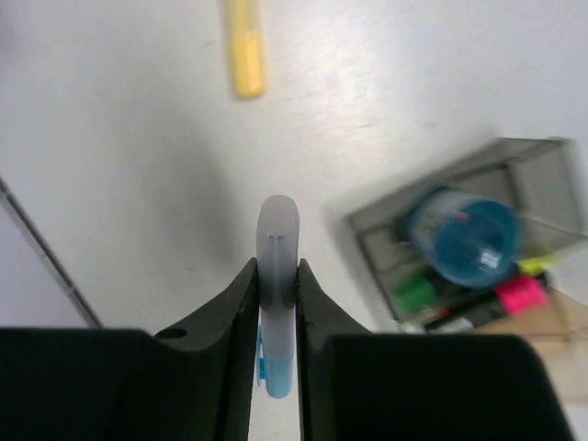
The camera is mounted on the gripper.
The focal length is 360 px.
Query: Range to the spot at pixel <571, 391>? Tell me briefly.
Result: About 38.3 centimeters.
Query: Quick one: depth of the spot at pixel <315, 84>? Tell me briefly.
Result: Roughly 28.0 centimeters.
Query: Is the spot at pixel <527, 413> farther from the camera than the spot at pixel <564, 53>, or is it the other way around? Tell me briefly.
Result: I'd go with the spot at pixel <564, 53>.
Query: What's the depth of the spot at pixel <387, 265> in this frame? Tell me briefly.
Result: Approximately 32.8 centimeters.
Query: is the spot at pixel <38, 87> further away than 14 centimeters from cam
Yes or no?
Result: yes
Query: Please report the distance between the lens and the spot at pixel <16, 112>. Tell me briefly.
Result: It's roughly 27.7 centimeters from the lens.
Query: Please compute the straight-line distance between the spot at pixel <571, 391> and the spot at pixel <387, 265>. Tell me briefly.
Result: My estimate is 26.2 centimeters.
